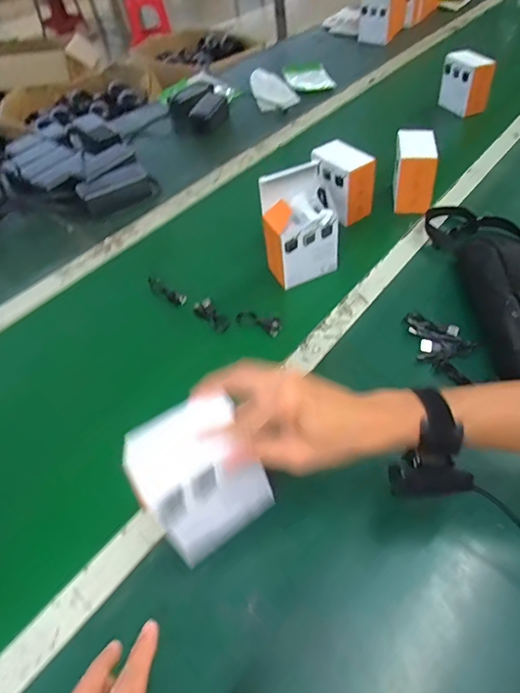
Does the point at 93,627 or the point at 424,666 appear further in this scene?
the point at 93,627

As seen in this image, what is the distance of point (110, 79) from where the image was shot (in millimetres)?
2070

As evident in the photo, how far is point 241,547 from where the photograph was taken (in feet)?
1.589

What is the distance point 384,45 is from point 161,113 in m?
0.769

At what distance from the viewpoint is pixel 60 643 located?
0.459 metres

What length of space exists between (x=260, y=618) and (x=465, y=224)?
0.662 m

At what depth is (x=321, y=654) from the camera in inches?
17.10

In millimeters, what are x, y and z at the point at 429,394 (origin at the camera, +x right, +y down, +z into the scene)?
(156, 42, 421)

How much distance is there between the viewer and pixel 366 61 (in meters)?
1.503

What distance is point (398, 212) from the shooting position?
2.787 feet

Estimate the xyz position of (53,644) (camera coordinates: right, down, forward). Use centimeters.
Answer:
(-18.7, 27.1, 45.9)

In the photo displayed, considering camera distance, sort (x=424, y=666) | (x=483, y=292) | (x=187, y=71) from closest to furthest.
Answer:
(x=424, y=666), (x=483, y=292), (x=187, y=71)

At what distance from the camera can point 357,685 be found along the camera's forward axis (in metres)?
0.419

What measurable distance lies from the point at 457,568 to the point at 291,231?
1.575ft

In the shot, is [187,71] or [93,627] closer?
[93,627]

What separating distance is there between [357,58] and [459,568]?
1.614m

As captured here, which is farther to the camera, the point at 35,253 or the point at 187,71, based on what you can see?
the point at 187,71

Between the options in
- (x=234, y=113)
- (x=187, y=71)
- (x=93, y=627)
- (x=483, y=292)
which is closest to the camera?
(x=93, y=627)

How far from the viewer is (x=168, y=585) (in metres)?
0.472

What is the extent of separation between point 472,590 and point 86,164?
3.223 ft

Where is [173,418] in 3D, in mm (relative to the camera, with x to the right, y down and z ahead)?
(-77, 64, 434)

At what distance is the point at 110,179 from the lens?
0.908 metres

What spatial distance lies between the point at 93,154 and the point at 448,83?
2.755 feet
